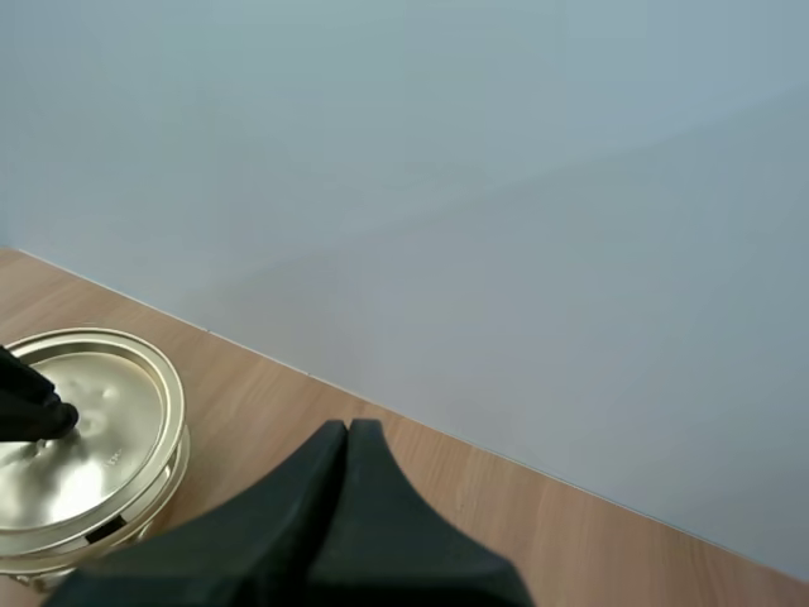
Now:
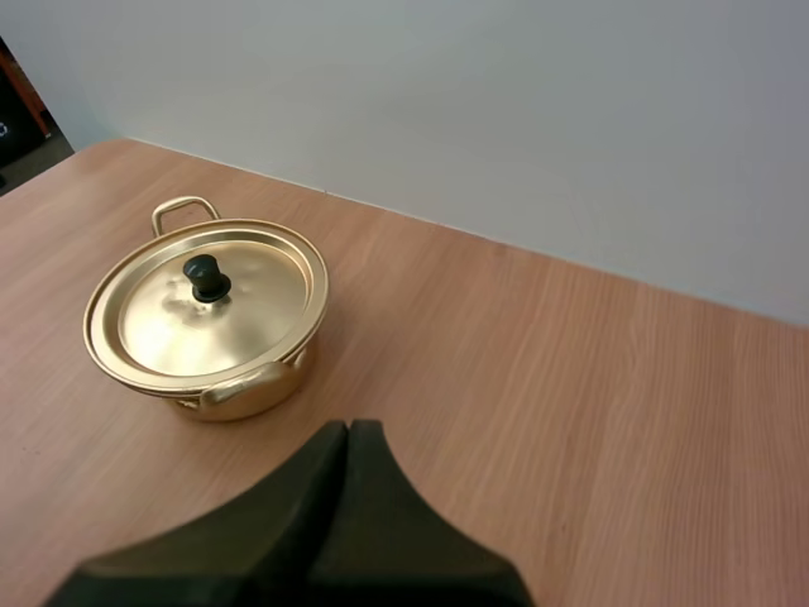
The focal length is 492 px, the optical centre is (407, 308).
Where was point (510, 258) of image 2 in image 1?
[367, 414]
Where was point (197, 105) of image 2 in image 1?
[91, 240]
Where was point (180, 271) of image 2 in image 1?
hidden
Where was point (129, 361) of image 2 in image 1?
out of view
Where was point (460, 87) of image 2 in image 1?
[328, 281]
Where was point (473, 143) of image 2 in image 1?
[338, 321]
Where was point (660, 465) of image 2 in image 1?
out of view
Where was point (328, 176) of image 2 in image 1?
[211, 319]
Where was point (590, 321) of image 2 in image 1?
[426, 482]
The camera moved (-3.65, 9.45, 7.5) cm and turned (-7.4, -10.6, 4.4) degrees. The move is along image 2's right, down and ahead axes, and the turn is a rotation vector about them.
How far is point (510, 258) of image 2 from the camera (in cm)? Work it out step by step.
In image 1: (367, 414)
Lens distortion: small
Without the rotation = (367, 414) rotated by (7.4, 10.6, -4.4) degrees = (464, 348)
Shift in y = 348 - 258 = 90 px
Pixels from centre = 348 - 308 = 40 px
Depth = (focal length * move down - pixels from centre * move ahead) / shift = (492 * 9.45 - 40 * 7.5) / 90 = (4649.4 - 300) / 90 = 4349.4 / 90 = 48.3 cm
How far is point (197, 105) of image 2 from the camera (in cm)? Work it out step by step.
In image 1: (91, 240)
Lens distortion: small
Without the rotation = (91, 240) rotated by (7.4, 10.6, -4.4) degrees = (196, 203)
Shift in y = 203 - 105 = 98 px
Pixels from centre = 203 - 308 = -105 px
Depth = (focal length * move down - pixels from centre * move ahead) / shift = (492 * 9.45 - (-105) * 7.5) / 98 = (4649.4 - (-787.5)) / 98 = 5436.9 / 98 = 55.5 cm
